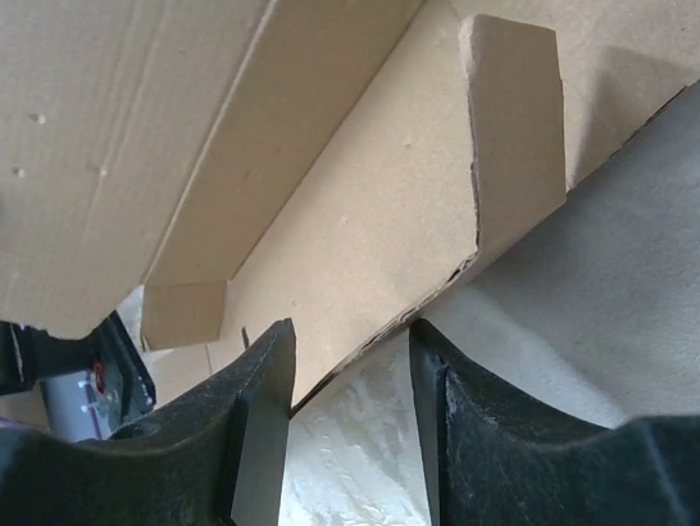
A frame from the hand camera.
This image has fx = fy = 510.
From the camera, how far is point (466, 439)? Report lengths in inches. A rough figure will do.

3

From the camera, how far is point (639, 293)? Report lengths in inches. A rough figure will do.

5

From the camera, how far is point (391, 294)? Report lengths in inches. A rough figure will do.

7

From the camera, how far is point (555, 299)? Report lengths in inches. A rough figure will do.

6

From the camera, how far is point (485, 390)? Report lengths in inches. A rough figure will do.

3

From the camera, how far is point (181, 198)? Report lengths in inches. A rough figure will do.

8

